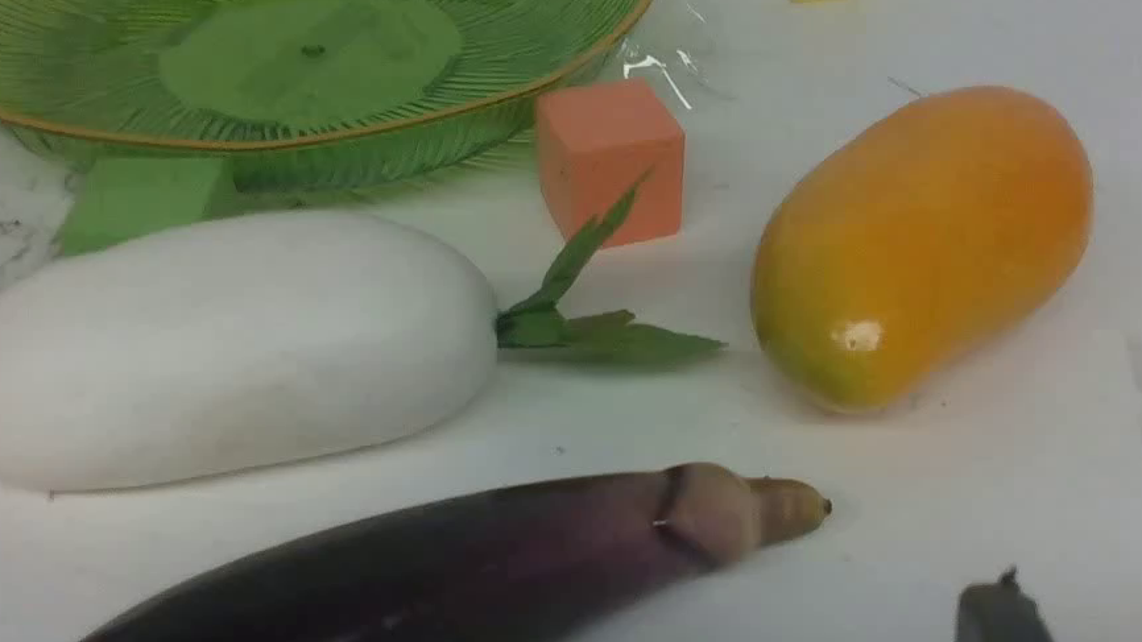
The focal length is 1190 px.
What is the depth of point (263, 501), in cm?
28.2
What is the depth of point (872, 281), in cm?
26.7
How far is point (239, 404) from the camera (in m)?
0.261
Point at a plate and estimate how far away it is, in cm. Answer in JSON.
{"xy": [326, 33], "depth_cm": 44.5}
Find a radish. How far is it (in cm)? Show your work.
Position in the image: (261, 339)
Opposite edges: (296, 211), (337, 453)
Size in the image = √((337 - 296)² + (453 - 211)²) = 245 px
True size ≈ 5.8 cm
Depth = focal length × true size / size in the image = 1190 × 5.8 / 245 = 28.2 cm
